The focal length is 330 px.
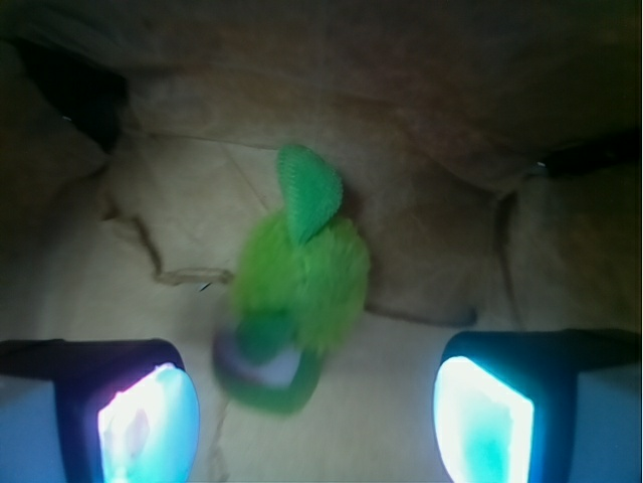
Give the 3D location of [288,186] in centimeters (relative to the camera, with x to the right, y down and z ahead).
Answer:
(-0.4, -1.5, 8.3)

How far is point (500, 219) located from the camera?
0.121 metres

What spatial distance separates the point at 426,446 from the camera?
0.365 ft

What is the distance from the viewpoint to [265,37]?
0.265 ft

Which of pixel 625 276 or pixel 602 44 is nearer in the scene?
pixel 602 44

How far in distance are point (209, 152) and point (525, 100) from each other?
103 millimetres

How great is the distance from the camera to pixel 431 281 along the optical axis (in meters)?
0.119

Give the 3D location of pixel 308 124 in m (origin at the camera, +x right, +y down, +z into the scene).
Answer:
(0.001, -0.045, 0.120)

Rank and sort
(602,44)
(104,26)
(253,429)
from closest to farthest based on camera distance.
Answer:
(602,44) < (104,26) < (253,429)

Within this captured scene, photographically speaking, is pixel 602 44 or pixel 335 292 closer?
pixel 602 44

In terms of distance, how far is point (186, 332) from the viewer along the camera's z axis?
0.387 ft

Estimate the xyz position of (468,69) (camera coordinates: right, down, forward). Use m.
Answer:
(0.038, -0.041, 0.073)

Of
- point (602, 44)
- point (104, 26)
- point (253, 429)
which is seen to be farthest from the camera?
point (253, 429)

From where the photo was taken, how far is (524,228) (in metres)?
0.109

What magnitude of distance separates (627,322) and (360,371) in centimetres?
8.0

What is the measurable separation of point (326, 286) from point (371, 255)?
0.143 feet

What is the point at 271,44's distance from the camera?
3.29 inches

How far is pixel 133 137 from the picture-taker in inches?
4.74

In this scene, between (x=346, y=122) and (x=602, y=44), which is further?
(x=346, y=122)

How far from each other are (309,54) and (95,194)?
92mm

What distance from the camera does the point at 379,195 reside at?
0.124 metres

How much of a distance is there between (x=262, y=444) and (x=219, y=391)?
2.3 cm

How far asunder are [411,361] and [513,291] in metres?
0.045
